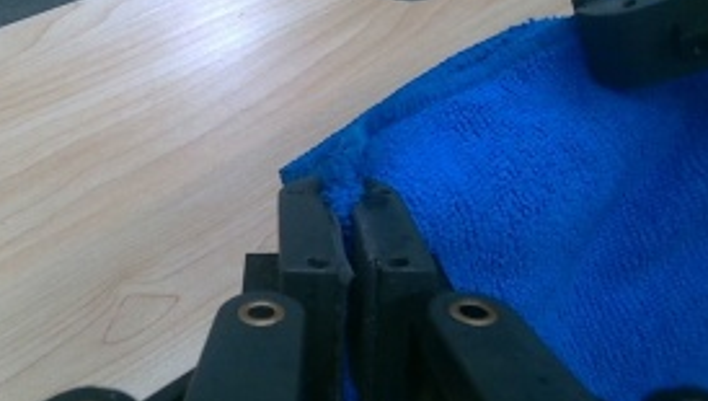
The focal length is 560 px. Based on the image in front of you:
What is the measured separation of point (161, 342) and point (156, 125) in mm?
106

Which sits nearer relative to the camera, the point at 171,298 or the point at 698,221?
the point at 698,221

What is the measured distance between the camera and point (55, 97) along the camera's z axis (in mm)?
250

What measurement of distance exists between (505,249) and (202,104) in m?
0.188

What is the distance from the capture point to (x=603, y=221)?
13.2cm

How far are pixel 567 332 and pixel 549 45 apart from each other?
2.70 inches

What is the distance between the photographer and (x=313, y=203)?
0.312ft

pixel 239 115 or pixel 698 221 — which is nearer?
pixel 698 221

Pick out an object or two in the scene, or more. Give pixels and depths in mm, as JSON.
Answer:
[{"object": "cloth", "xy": [605, 218], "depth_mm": 134}]

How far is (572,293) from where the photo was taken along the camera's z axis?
0.122 m

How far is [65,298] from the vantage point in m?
0.195

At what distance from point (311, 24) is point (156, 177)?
13.6 cm

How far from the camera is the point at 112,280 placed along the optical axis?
20.4 centimetres

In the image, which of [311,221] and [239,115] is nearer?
[311,221]

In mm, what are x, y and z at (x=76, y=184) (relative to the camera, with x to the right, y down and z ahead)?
(-118, -7, 224)

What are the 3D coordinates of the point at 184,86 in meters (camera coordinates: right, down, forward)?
(-0.085, -0.057, 0.270)

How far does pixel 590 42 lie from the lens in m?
0.136

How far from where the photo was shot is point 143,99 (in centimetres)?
25.9
